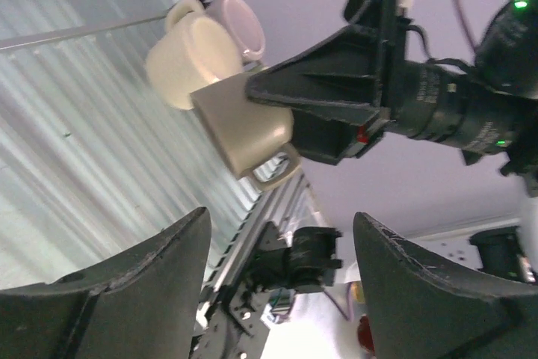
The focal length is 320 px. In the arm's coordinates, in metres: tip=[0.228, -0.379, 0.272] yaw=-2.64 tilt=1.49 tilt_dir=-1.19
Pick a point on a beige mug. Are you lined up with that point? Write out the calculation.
Beige mug: at (248, 127)
Where the gripper would land, going straight down: (34, 293)
Offset right in the picture ≈ -0.001 m
Offset up in the picture ≈ 0.065 m
Picture right, in the arm's axes = (cos(yaw), sin(yaw)) = (cos(-2.64), sin(-2.64)) = (-0.877, -0.481)
Picture up, in the arm's axes = (-sin(yaw), cos(yaw)) = (0.481, -0.877)
Move = offset right × picture right + offset up × picture up = -0.001 × (-0.877, -0.481) + 0.065 × (0.481, -0.877) = (0.032, -0.057) m
Goal = tip + move = (0.228, -0.379) + (0.032, -0.057) = (0.260, -0.436) m
Length of the move = √(0.032² + (-0.057)²) = 0.065 m
Lined up (within 0.02 m)? 0.065 ≥ 0.02, so no
